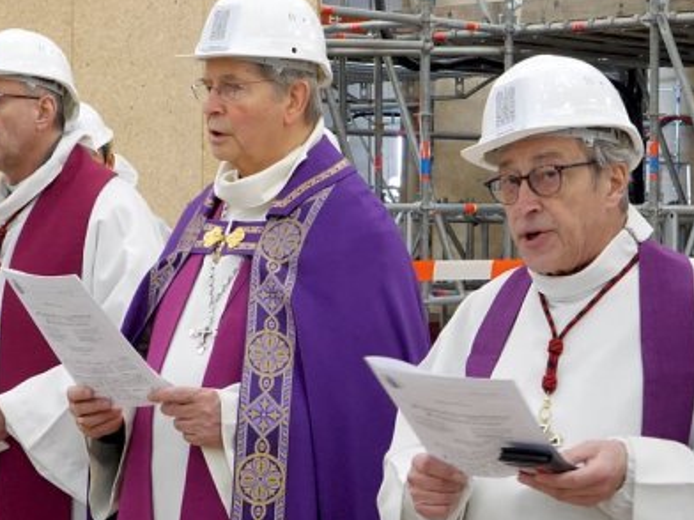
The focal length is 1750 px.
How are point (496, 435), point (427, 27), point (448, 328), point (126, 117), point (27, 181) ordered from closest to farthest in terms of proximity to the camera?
point (496, 435)
point (448, 328)
point (27, 181)
point (126, 117)
point (427, 27)

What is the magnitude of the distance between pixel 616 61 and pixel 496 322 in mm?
11245

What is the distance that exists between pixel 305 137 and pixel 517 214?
87 centimetres

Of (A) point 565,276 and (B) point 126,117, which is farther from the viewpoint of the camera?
(B) point 126,117

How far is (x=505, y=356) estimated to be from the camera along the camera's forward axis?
3.34 metres

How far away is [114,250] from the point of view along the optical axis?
4505mm

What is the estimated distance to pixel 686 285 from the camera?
3245 millimetres

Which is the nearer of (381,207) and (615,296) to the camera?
(615,296)

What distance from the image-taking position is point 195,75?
850cm

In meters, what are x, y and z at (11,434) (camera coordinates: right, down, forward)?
(-0.83, 0.43, 4.37)

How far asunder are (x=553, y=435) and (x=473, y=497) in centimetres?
20

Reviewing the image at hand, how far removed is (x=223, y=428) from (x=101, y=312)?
0.48 m

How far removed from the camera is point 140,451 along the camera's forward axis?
399 centimetres

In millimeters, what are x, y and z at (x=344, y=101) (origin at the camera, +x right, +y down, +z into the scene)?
(-22, -1402, 15443)

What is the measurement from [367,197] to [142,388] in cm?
71

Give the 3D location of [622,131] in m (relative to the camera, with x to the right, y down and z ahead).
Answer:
(0.52, -0.24, 3.31)

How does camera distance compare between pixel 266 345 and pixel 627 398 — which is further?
pixel 266 345

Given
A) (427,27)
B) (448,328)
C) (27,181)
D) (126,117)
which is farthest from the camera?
(427,27)

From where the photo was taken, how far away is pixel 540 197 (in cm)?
326

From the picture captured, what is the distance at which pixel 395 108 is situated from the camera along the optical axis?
17.7 metres

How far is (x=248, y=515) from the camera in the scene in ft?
12.3

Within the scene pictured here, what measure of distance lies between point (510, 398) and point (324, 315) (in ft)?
3.88

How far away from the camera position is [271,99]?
395cm
